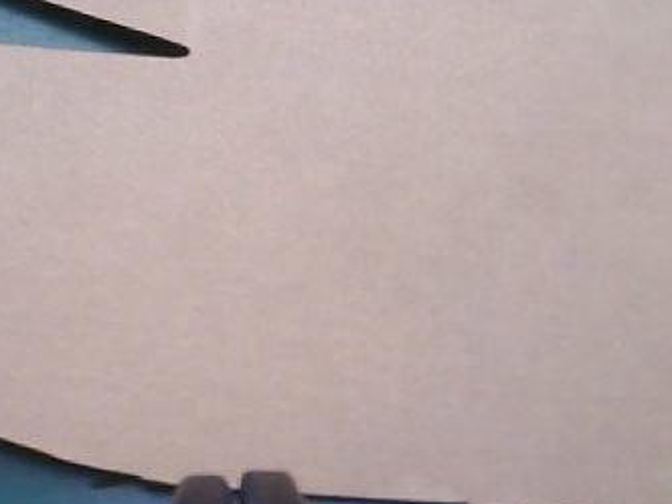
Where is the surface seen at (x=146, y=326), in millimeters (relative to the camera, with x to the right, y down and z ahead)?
(-41, 16, 213)

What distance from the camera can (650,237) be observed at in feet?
0.772

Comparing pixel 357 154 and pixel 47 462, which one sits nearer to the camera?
pixel 47 462

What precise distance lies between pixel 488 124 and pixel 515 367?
59 millimetres

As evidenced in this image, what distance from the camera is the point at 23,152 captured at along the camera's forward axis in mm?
224

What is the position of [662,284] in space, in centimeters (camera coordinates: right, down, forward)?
(7.1, 0.7, 23.1)

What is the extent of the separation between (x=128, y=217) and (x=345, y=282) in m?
0.051

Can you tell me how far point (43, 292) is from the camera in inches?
8.38

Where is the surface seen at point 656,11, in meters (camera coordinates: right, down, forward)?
(0.077, -0.059, 0.259)

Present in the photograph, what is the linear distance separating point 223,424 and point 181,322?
2.4 centimetres

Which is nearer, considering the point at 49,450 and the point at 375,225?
the point at 49,450

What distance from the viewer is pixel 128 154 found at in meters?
0.228

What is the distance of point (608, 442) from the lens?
0.710 ft

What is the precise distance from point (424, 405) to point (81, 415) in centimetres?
7.2

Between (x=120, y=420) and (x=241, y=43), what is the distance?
0.315 ft

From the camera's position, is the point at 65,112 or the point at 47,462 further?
the point at 65,112

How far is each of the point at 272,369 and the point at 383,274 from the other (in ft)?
0.110

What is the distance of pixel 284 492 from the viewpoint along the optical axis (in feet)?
0.356

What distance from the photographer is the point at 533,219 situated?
23.4cm

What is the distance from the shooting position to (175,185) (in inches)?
8.90

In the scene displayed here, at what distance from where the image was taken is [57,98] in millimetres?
231
